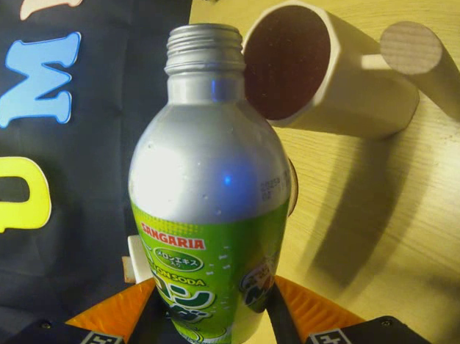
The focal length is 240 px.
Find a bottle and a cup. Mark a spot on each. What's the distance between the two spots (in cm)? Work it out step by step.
Bottle: at (211, 174), depth ≈ 7.1 cm
Cup: at (325, 86), depth ≈ 8.5 cm
Offset across the image ≈ 6.4 cm
Depth offset = 8.5 − 7.1 = 1.4 cm
Distance = √(offset across the image² + depth offset²) = √(6.4² + 1.4²) = 6.6 cm
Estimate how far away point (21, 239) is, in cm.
60.4
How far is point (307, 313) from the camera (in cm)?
9.3
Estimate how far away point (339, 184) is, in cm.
19.2
